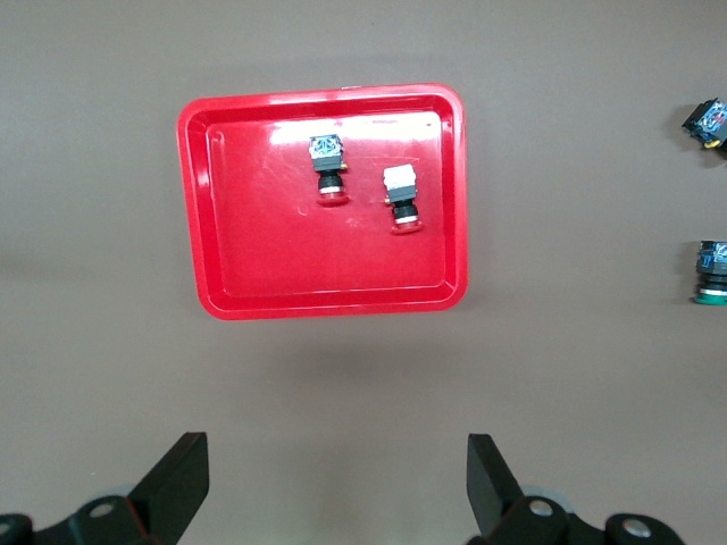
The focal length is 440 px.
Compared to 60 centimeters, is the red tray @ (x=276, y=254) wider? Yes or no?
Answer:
No
